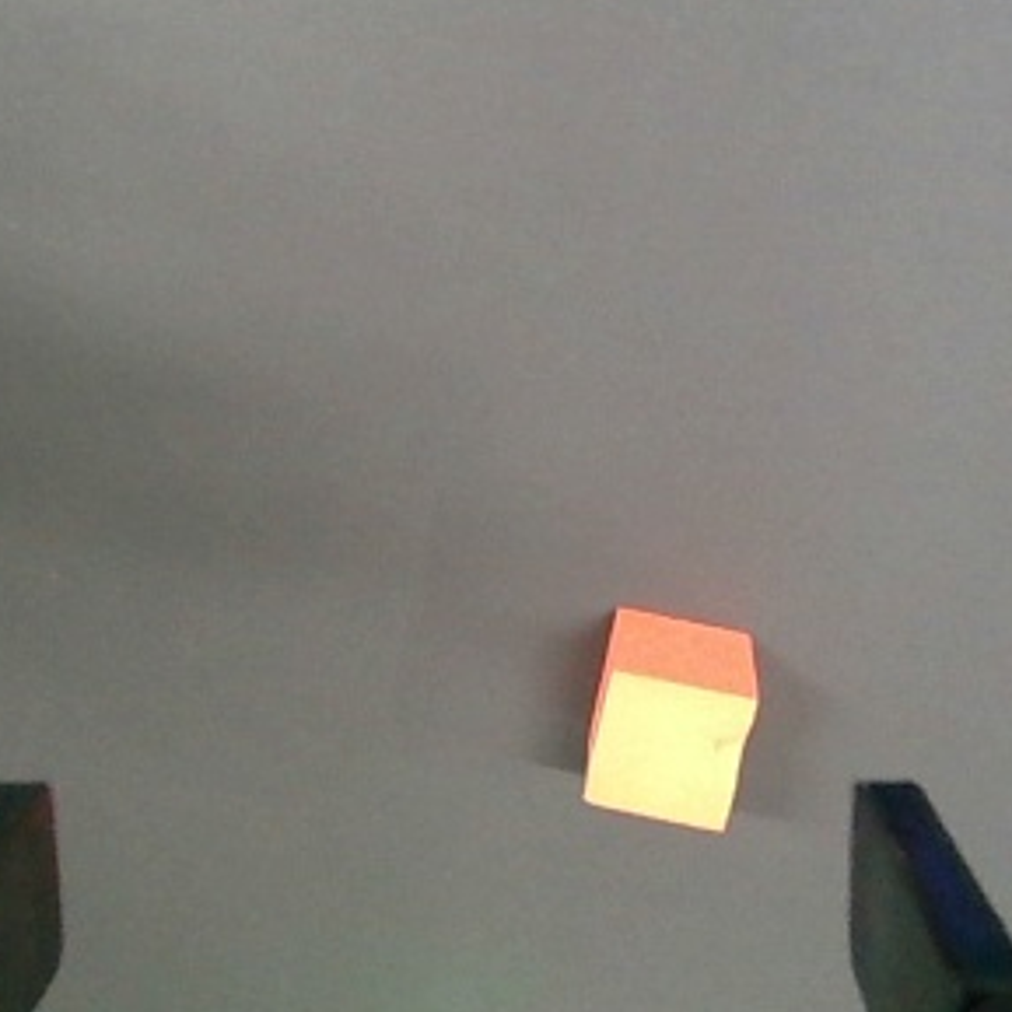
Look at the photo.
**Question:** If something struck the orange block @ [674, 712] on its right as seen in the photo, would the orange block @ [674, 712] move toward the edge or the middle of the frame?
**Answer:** the middle

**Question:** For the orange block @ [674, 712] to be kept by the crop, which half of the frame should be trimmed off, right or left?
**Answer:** left

